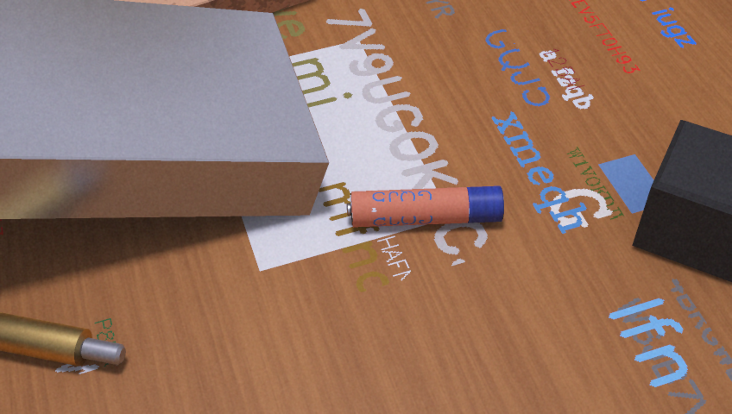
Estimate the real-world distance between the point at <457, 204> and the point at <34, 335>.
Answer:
approximately 12 cm
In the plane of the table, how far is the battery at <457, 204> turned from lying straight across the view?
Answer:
approximately 2 deg
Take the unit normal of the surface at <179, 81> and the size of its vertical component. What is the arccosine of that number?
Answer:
approximately 19 deg
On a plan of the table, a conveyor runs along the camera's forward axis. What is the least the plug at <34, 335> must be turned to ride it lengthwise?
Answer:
approximately 76 deg
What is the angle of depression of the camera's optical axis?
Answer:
approximately 50 deg
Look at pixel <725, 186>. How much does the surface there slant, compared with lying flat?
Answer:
approximately 0 deg
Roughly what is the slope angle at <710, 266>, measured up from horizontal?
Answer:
approximately 90 deg
